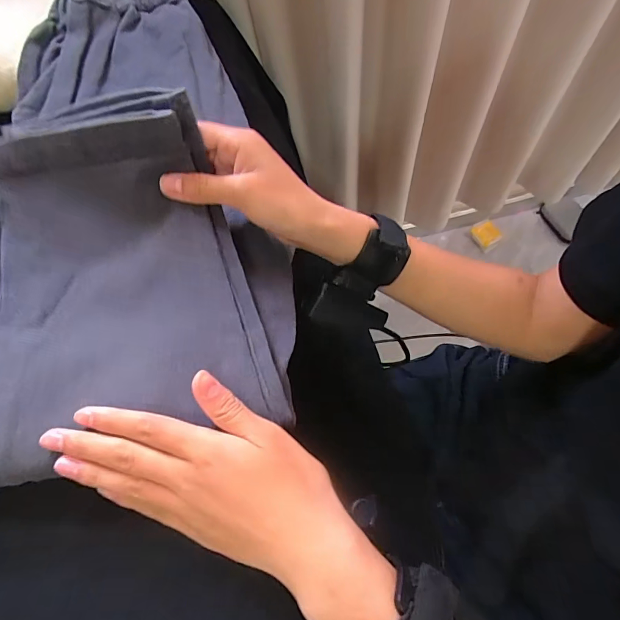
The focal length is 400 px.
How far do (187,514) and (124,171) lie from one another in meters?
0.206

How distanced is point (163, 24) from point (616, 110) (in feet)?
2.758

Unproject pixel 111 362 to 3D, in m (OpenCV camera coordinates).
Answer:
(-0.119, 0.031, 0.240)

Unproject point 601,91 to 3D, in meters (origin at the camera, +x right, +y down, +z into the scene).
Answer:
(0.530, -0.398, 0.740)

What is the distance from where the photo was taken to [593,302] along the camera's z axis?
0.278 metres

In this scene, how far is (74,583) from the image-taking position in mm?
219

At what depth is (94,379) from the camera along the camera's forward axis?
236mm

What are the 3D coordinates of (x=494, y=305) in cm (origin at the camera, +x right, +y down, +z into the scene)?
(14.1, -0.3, 31.1)

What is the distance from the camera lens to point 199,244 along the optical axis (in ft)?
0.862

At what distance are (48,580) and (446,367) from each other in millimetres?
376

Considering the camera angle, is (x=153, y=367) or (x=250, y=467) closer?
(x=250, y=467)

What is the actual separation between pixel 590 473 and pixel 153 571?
0.299 metres

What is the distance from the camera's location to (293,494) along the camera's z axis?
198mm

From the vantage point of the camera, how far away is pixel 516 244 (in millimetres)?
1149

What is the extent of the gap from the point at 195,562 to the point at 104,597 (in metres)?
0.049

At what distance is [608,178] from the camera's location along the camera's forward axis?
3.075 ft

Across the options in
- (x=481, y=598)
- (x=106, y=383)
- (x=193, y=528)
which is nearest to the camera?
(x=193, y=528)

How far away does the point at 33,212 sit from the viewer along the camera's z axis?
0.857 feet

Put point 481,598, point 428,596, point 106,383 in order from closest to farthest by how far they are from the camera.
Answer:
point 428,596 < point 106,383 < point 481,598

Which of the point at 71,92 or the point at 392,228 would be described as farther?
the point at 71,92

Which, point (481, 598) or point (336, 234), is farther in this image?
point (481, 598)

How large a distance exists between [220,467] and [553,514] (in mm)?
263

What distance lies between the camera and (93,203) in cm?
26.2
